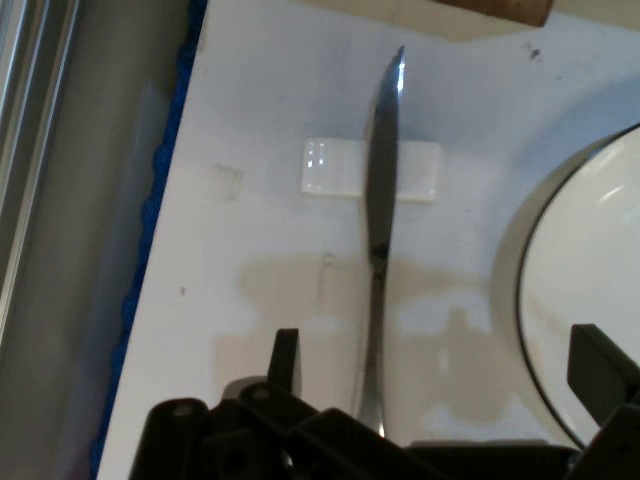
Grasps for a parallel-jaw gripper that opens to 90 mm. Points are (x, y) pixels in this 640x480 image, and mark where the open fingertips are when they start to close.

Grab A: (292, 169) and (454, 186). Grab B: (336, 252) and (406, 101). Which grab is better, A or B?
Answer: A

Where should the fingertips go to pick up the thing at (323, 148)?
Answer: [[295, 151], [455, 183]]

